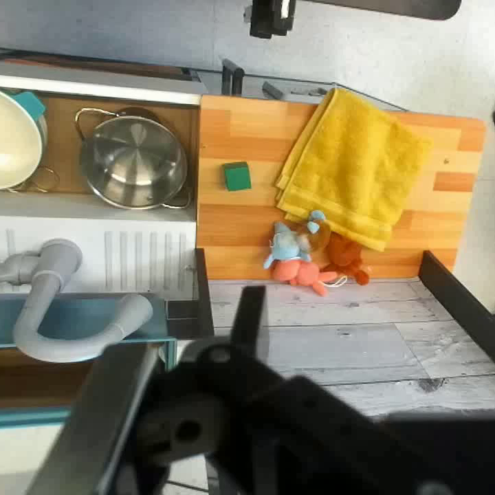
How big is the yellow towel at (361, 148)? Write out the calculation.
Real size ≈ 15.8 cm
Edge pixels: (328, 220), (379, 109)
Size in pixels = sqrt((379 - 328)^2 + (220 - 109)^2) = 122 px
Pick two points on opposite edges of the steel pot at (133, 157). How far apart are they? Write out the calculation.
Real size ≈ 12.7 cm
Edge pixels: (80, 159), (185, 157)
Size in pixels = sqrt((185 - 80)^2 + (159 - 157)^2) = 105 px
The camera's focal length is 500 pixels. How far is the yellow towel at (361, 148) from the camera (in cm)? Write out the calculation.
Depth = focal length * real size / size in pixels = 500 * 15.8 / 122 = 64.8 cm
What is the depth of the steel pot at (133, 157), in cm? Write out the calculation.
Depth = focal length * real size / size in pixels = 500 * 12.7 / 105 = 60.5 cm
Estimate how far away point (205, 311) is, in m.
0.593
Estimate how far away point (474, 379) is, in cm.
57.0
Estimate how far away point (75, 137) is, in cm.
66.5
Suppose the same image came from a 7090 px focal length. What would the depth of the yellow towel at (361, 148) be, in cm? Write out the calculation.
Depth = focal length * real size / size in pixels = 7090 * 15.8 / 122 = 918.2 cm
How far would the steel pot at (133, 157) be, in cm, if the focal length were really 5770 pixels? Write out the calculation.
Depth = focal length * real size / size in pixels = 5770 * 12.7 / 105 = 697.9 cm
